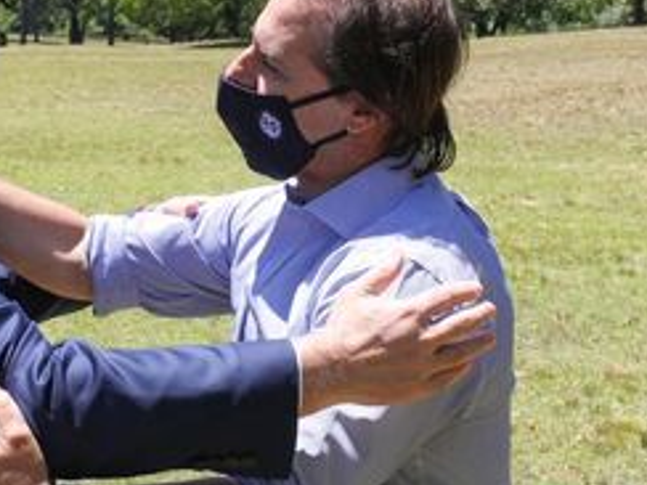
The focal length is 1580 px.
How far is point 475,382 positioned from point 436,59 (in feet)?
1.65

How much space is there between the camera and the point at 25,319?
197cm

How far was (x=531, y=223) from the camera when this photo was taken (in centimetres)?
1478

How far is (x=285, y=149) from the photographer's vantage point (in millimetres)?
2534

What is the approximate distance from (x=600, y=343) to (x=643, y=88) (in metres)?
20.5

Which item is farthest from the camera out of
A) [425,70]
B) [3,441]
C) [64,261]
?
[64,261]

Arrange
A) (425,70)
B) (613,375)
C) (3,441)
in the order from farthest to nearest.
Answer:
(613,375)
(425,70)
(3,441)

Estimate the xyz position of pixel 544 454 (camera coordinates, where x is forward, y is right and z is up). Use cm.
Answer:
(756, 102, -99)

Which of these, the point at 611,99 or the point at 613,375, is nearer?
the point at 613,375

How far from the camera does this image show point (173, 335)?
10.1 meters

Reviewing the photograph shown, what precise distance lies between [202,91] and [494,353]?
32757 mm

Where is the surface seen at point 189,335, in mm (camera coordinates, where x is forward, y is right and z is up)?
(10128, -856, -595)

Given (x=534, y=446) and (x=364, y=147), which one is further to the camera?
(x=534, y=446)

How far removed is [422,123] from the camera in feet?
8.16

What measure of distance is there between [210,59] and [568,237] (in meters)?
36.7

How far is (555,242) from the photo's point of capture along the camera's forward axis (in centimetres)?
1367

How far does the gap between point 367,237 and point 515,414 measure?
19.9 feet

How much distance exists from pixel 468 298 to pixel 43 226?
120 centimetres

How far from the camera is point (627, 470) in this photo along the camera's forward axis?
7348 mm

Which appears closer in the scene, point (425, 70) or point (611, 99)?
point (425, 70)

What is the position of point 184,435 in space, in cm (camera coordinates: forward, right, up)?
(193, -17, -24)

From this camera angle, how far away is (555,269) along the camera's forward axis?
40.8 feet

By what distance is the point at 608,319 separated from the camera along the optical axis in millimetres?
10642
